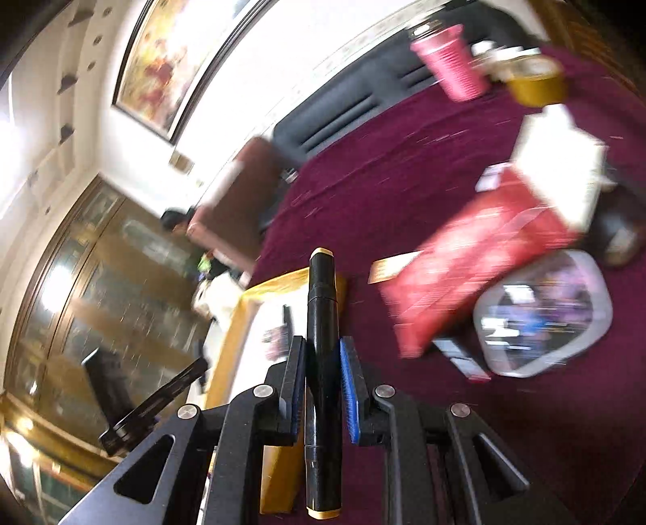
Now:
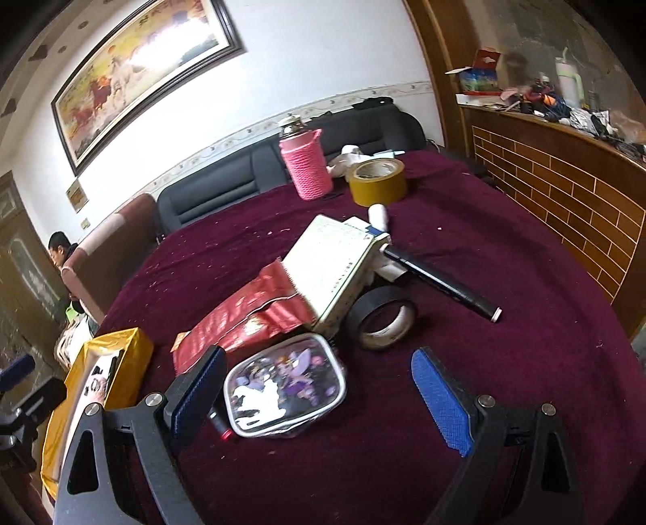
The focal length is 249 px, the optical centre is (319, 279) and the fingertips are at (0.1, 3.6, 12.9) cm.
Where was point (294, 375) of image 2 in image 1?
[554, 298]
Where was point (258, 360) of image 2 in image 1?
[510, 284]
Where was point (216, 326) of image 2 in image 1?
[460, 247]
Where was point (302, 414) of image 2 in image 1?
[569, 342]
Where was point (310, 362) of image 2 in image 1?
[568, 282]
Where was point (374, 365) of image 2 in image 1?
[616, 285]
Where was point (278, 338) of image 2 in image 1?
[534, 256]
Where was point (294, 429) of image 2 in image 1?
[565, 360]
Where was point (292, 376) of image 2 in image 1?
[553, 299]
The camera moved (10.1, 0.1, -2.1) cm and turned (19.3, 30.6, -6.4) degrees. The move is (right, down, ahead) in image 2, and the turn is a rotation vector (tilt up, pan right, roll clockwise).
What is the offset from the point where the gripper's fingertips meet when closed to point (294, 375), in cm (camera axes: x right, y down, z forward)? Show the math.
Match in image 1: (554, 298)
Lens distortion: too large to triangulate
Depth ≈ 18.4 cm
Right of the camera ≈ -2.0 cm
Down from the camera ≈ 7.5 cm
Offset = (right, down, depth) - fingertips = (-2.0, 7.5, 18.4) - (0.1, 3.6, 12.9) = (-2.1, 3.9, 5.5) cm
Would the fingertips close on that exact spot? no
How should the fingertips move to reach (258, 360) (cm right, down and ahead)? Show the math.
Match in image 1: (510, 284)
Lens distortion: too large to triangulate
Depth ≈ 20.0 cm
Right of the camera ≈ -5.2 cm
Down from the camera ≈ 6.9 cm
Offset = (right, down, depth) - fingertips = (-5.2, 6.9, 20.0) - (0.1, 3.6, 12.9) = (-5.3, 3.3, 7.1) cm
Would the fingertips close on that exact spot? no
